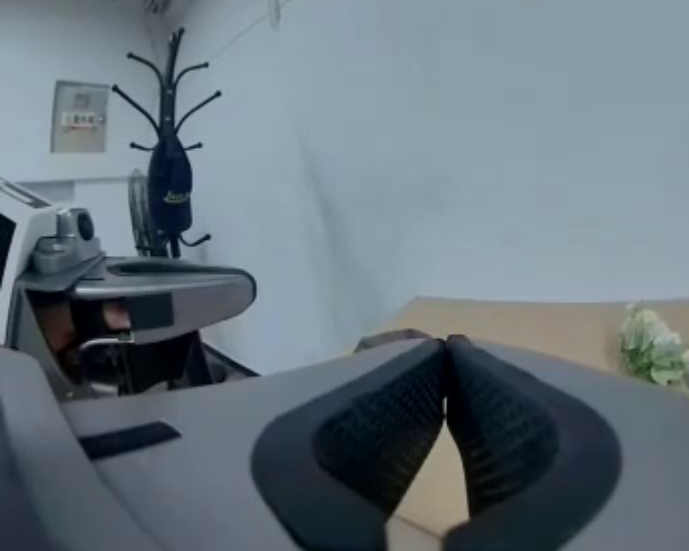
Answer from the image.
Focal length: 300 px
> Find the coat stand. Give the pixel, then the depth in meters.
[171, 173], 0.96 m
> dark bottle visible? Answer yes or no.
no
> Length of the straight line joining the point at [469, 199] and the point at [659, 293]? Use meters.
0.71 m
